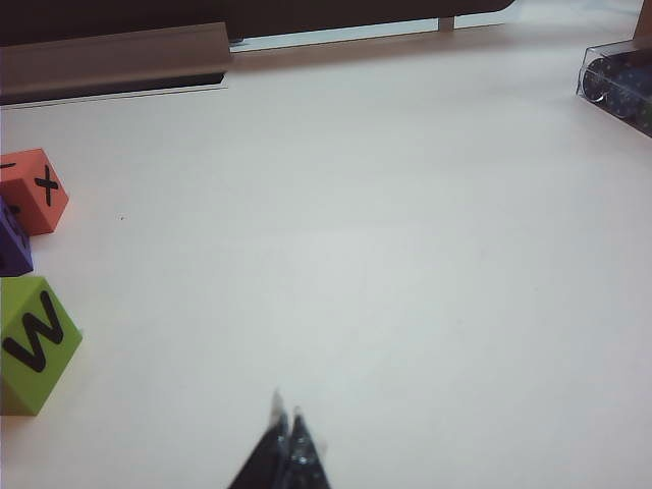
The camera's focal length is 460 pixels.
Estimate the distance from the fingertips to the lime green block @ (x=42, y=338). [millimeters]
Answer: Approximately 205 mm
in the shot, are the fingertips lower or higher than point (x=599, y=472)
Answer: Higher
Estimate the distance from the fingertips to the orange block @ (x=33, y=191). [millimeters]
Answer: Approximately 346 mm
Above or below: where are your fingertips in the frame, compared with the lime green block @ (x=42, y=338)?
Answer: Below
